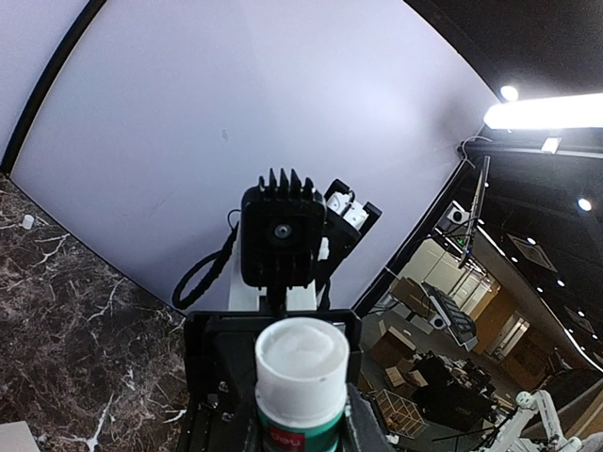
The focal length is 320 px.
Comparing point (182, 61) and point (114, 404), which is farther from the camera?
point (182, 61)

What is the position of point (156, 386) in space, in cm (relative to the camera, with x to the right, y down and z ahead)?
(-22.7, 26.4, 46.1)

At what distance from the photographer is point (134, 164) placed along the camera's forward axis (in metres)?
0.69

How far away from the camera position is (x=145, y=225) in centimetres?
72.1

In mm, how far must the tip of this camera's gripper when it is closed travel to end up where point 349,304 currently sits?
739

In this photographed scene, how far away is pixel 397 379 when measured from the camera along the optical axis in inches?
121.26

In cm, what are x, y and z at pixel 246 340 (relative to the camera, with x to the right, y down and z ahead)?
(-2.3, 5.6, 15.3)

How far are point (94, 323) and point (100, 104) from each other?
0.51 m

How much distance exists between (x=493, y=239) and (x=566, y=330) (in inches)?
97.65

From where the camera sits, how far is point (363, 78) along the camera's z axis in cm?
68.5

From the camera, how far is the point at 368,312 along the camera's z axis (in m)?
0.79

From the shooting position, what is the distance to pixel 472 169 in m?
0.73

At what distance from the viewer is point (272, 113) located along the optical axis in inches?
27.17

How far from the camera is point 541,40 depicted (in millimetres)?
1362

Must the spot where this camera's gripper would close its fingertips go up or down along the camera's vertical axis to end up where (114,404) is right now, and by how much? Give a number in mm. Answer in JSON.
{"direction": "down", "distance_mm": 201}

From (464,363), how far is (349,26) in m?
4.16

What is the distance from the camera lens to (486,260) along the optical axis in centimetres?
479.6

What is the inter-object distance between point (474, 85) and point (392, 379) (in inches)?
126.33

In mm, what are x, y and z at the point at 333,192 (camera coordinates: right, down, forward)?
(60, -53, 490)

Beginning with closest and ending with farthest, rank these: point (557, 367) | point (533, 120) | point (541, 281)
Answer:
point (533, 120)
point (557, 367)
point (541, 281)

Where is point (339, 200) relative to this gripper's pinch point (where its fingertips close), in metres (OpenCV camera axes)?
(0.066, -0.095, 0.388)

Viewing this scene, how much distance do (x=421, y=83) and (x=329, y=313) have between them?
0.71 m

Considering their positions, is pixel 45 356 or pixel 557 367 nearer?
pixel 45 356

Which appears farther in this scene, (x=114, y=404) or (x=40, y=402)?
(x=114, y=404)

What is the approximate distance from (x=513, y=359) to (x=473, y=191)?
5672mm

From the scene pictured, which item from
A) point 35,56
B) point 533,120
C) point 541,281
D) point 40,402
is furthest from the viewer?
point 541,281

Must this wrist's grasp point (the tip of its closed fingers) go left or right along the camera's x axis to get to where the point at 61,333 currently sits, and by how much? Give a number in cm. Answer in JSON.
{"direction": "left", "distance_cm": 37.1}
